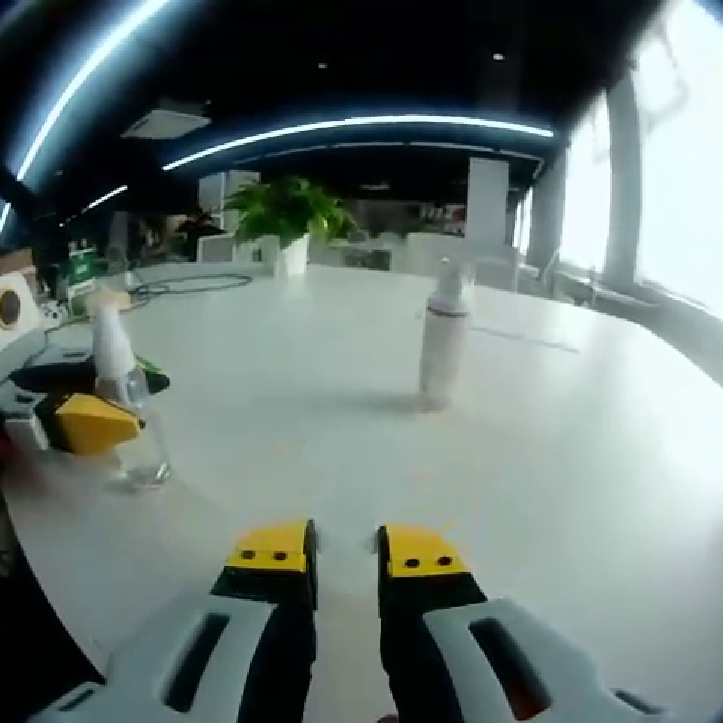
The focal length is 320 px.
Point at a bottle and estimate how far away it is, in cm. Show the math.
Location: (451, 302)
Edges: (423, 332), (465, 339)
Size in pixels = √((465 − 423)² + (339 − 332)²) = 43 px
Real size ≈ 3.3 cm
Distance from the camera = focal length × real size ÷ size in pixels = 320 × 3.3 ÷ 43 = 24.6 cm
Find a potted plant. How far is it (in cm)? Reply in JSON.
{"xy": [286, 214], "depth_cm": 78.0}
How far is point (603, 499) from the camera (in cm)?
15.7
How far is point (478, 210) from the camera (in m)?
4.437
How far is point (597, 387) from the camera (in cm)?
32.1
